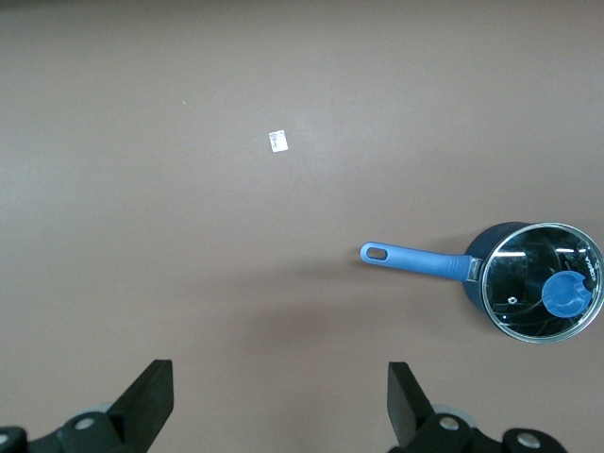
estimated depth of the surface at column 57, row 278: 615 mm
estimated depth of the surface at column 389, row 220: 587 mm
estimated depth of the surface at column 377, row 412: 626 mm
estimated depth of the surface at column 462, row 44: 551 mm
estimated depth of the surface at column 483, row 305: 521 mm
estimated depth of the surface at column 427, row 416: 113 mm
